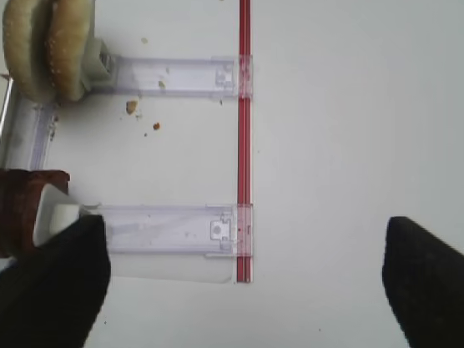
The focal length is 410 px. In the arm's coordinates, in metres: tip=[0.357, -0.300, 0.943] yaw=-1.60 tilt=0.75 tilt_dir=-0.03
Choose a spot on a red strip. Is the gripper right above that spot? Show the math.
Red strip: at (243, 181)
Where the gripper would land: (243, 276)
Gap right in the image ≈ -0.001 m
Gap up in the image ≈ 0.072 m
Image right, in the arm's axes = (cos(yaw), sin(yaw)) = (cos(-1.60), sin(-1.60)) = (-0.029, -1.000)
Image up, in the arm's axes = (-sin(yaw), cos(yaw)) = (1.000, -0.029)
Move = gap right × image right + gap up × image up = -0.001 × (-0.029, -1.000) + 0.072 × (1.000, -0.029) = (0.072, -0.001) m
New position = tip + move = (0.357, -0.300) + (0.072, -0.001) = (0.429, -0.301) m
Length of the move = √(0.072² + (-0.001)²) = 0.072 m
Lined up (within 0.02 m)? 0.072 ≥ 0.02, so no
